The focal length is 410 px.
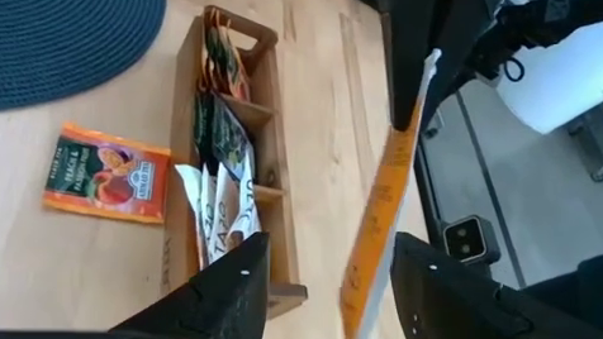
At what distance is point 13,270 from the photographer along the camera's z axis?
22.6 centimetres

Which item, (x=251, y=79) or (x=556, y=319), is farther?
(x=251, y=79)

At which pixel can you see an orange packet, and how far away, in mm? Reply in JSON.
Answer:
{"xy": [107, 171], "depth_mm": 283}

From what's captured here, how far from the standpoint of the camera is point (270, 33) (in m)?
0.374

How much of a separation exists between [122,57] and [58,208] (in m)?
0.145

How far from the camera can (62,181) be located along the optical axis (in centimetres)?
26.3

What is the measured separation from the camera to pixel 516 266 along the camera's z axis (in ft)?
6.809

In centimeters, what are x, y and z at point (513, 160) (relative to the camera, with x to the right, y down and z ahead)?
(138.5, -6.2, 269.4)

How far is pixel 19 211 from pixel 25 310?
60 mm

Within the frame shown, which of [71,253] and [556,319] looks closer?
[556,319]

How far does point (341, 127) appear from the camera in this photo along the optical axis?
1.520 ft

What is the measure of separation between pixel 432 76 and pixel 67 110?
268mm

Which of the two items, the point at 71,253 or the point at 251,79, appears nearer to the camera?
the point at 71,253

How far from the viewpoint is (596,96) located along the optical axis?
115.94 inches

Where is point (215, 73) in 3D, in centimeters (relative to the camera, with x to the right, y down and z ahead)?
(-6.4, -7.1, 30.5)

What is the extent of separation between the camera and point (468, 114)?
267.7 centimetres

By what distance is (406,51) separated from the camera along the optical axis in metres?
0.117

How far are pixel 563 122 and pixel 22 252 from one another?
12.108 feet
